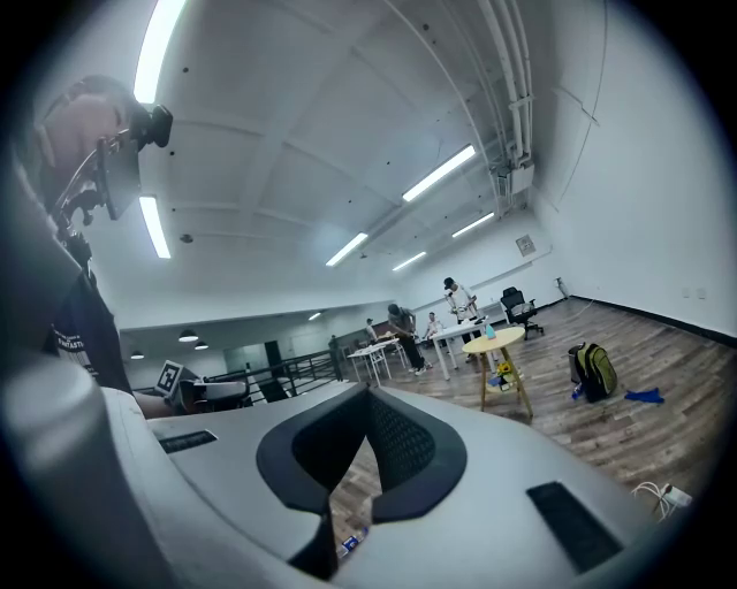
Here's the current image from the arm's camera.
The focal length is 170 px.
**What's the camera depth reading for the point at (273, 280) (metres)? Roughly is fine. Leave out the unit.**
4.3

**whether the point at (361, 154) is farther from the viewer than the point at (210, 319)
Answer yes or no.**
No.

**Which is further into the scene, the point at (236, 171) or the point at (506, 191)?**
point at (506, 191)

